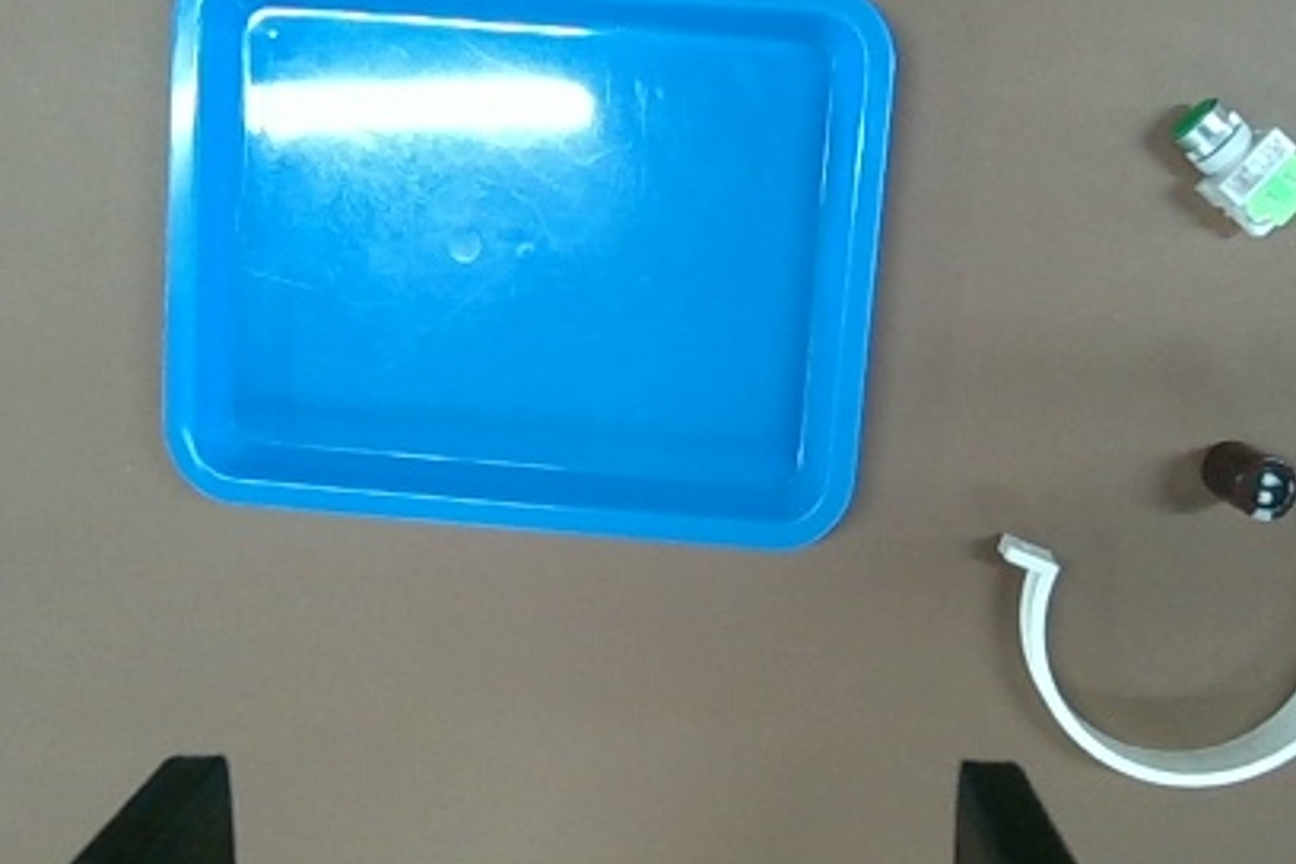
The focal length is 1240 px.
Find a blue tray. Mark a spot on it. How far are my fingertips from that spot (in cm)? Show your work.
Where the fingertips would meet: at (593, 831), depth ≈ 16.4 cm
Blue tray: at (522, 227), depth ≈ 59.9 cm
Forward = object depth - fingertip depth = 59.9 - 16.4 = 43.5 cm
Right of the fingertips ≈ -6.2 cm
Down from the fingertips ≈ -13.0 cm
Straight-line distance = sqrt(forward^2 + right^2 + down^2) = sqrt(43.5^2 + (-6.2)^2 + (-13.0)^2) = 45.8 cm
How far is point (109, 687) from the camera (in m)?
0.640
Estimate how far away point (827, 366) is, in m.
0.583
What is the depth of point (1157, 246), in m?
0.589
